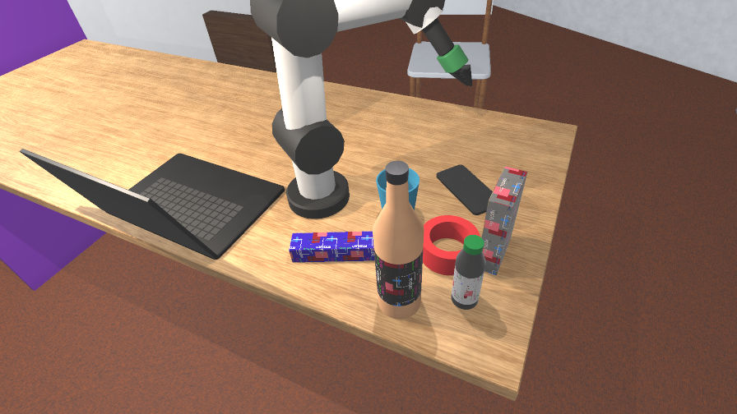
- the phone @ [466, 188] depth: 93.8 centimetres
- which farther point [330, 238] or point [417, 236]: Point [330, 238]
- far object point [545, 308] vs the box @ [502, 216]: Point [545, 308]
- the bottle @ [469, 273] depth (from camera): 65.4 centimetres
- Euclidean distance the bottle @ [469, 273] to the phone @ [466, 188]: 32.6 centimetres
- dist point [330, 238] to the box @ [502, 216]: 32.5 centimetres
